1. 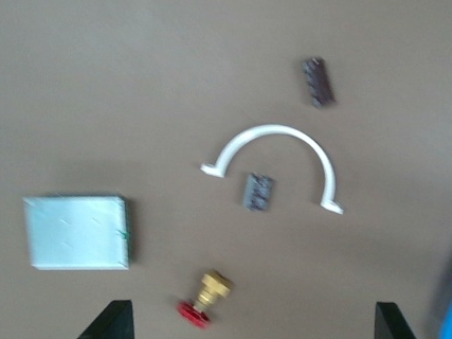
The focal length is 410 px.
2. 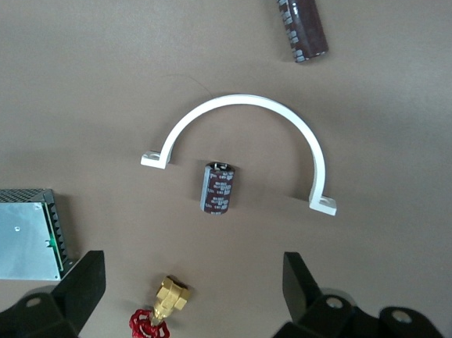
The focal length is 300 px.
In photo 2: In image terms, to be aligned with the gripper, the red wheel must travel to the right.
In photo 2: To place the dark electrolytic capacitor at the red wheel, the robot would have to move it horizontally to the left in the image.
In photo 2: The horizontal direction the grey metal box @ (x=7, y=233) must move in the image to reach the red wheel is right.
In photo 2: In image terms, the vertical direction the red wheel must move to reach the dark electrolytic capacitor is up.
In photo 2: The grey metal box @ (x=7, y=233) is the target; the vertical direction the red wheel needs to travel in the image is up.
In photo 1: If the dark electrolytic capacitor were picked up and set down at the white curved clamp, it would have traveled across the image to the left.
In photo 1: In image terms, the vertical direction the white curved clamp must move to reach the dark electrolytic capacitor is up.
